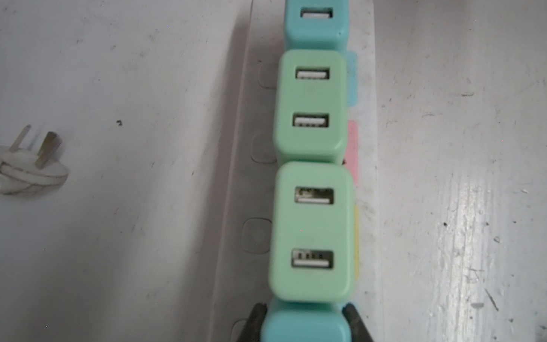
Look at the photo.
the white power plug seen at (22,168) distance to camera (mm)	159
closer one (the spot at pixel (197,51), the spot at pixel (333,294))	spot at pixel (333,294)
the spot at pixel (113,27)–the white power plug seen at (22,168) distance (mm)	115
